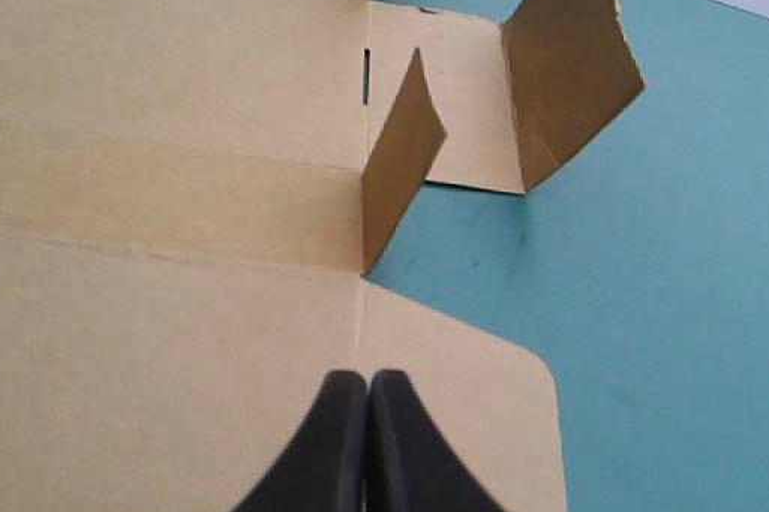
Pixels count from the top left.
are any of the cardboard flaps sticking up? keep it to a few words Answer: Yes, some stick up
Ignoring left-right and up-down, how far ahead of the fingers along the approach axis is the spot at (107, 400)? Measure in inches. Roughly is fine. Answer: 7
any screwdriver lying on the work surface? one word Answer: No
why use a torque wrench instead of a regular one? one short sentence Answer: It lets you tighten a bolt to a set torque.
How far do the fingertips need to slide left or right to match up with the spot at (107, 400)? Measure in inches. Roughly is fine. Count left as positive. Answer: 4
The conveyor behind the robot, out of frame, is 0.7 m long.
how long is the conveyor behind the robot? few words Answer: 0.7 m long
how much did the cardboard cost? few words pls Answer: Can't tell from the photo
